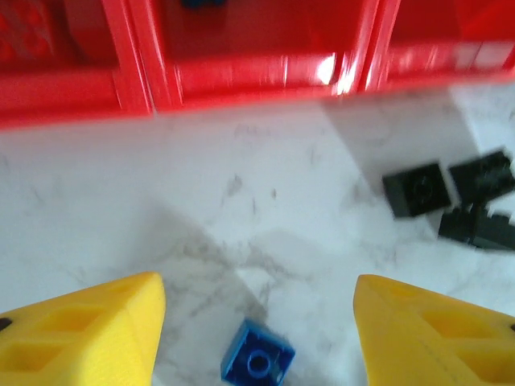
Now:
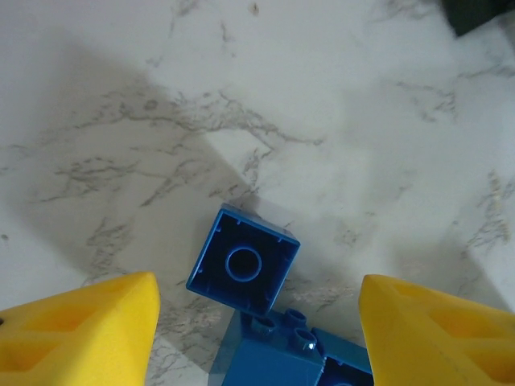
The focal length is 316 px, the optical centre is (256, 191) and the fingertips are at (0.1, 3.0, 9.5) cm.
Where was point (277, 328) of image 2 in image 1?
out of view
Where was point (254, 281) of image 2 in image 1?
[265, 378]
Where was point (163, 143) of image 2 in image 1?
[209, 274]
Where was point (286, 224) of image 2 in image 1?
[285, 333]
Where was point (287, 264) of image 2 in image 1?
[287, 366]
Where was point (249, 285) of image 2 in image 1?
[261, 380]
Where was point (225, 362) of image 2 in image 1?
out of view
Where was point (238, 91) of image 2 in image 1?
[260, 243]
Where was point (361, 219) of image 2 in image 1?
[335, 332]
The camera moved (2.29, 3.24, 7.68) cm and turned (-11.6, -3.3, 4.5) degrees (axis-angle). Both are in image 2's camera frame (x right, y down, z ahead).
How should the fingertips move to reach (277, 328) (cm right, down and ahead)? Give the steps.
Match in image 1: out of view, so can't triangulate
Depth by eye ≈ 12.2 cm
Right of the camera = (x − centre x) × depth / focal length = (277 − 256) × 12.2 / 316 = 0.8 cm
Down from the camera = (y − centre y) × depth / focal length = (328 − 191) × 12.2 / 316 = 5.3 cm
From the fingertips = (right, down, depth) − fingertips = (0.8, 5.3, 12.2) − (0.1, 3.0, 9.5) = (0.7, 2.3, 2.7) cm
Would the fingertips close on that exact spot? no
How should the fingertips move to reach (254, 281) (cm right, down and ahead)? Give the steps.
Match in image 1: (265, 378)
Lens distortion: small
Corrected for the turn = (265, 378) rotated by (11.6, 3.3, -4.5) degrees = (293, 299)
Parallax in x = 293 − 254 = 39 px
Pixels from centre = 293 − 256 = 37 px
Depth = (focal length × move right − pixels from centre × move ahead) / parallax = (316 × 2.29 − 37 × 7.68) / 39 = (723.64 − 284.16) / 39 = 439.48 / 39 = 11.3 cm
Right of the camera = (x − centre x) × depth / focal length = (254 − 256) × 11.3 / 316 = -0.1 cm
Down from the camera = (y − centre y) × depth / focal length = (281 − 191) × 11.3 / 316 = 3.2 cm
From the fingertips = (right, down, depth) − fingertips = (-0.1, 3.2, 11.3) − (0.1, 3.0, 9.5) = (-0.2, 0.2, 1.8) cm
Would the fingertips close on that exact spot? maybe
